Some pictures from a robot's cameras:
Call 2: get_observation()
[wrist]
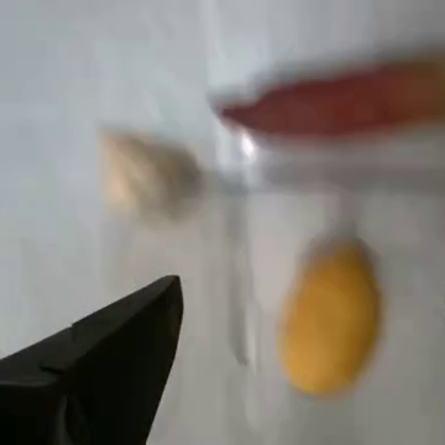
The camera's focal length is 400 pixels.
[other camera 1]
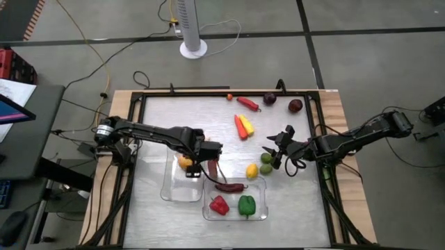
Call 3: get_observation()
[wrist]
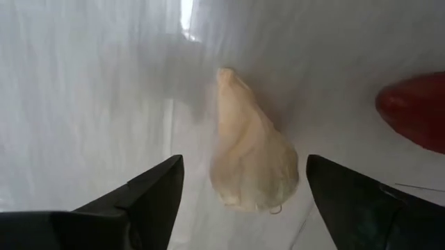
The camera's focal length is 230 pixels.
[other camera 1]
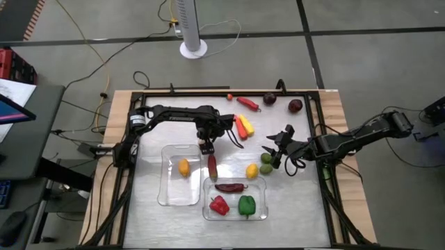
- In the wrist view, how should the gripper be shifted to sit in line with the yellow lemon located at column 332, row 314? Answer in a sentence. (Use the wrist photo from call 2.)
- I'd say 0.7 inches to the right and 2.3 inches down.
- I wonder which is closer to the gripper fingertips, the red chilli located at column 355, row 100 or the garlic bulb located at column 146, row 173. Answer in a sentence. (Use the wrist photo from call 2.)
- The red chilli is the nearer one.
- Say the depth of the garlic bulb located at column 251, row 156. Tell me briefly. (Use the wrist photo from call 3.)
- 4.3 inches from the camera.
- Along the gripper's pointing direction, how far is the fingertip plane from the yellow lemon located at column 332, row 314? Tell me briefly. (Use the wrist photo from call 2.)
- Estimated 3.3 inches.
